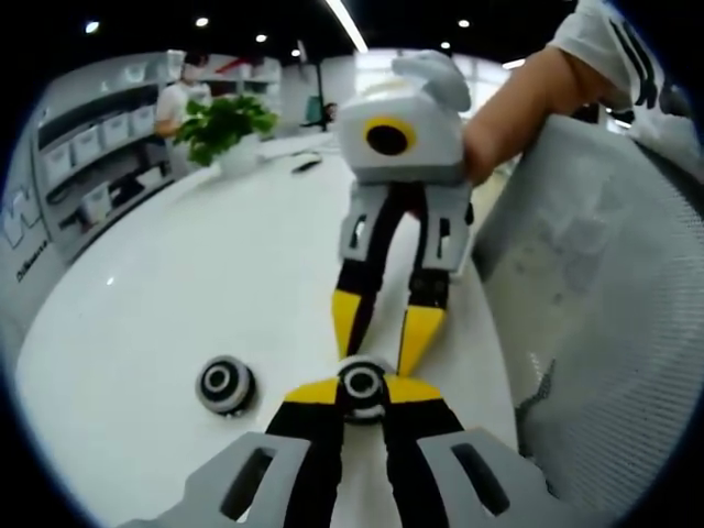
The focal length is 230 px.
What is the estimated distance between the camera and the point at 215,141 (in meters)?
0.531

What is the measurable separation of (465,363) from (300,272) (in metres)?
0.173

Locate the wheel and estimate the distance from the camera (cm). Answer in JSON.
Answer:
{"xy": [363, 383], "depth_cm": 12.2}

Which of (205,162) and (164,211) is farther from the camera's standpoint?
(205,162)

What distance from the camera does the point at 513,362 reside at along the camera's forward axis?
16.8cm

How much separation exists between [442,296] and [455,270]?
0.017 metres

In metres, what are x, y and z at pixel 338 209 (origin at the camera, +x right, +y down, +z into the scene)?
(-0.031, -0.092, 0.348)

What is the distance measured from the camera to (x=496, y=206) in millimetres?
229

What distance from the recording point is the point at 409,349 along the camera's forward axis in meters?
0.126

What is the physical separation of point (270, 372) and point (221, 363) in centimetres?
3.5

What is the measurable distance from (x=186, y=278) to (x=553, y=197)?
0.415 meters

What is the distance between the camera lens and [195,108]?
47.3 centimetres

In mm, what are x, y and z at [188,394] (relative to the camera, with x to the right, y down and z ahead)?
(-128, 94, 124)

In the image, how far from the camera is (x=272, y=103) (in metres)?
3.191

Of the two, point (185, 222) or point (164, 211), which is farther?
point (164, 211)

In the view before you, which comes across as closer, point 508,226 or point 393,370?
point 393,370

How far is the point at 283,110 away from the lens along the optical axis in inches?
142.45

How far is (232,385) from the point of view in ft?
0.385
